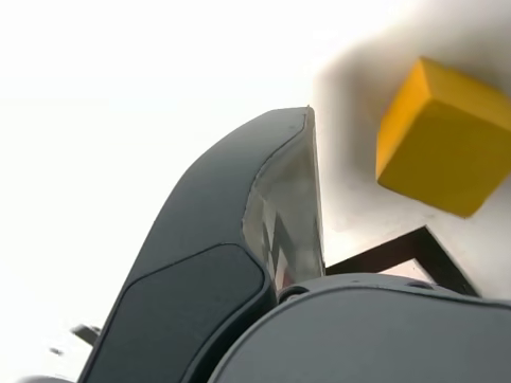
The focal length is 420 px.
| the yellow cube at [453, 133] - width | 5.3 centimetres |
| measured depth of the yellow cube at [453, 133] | 14.0 centimetres |
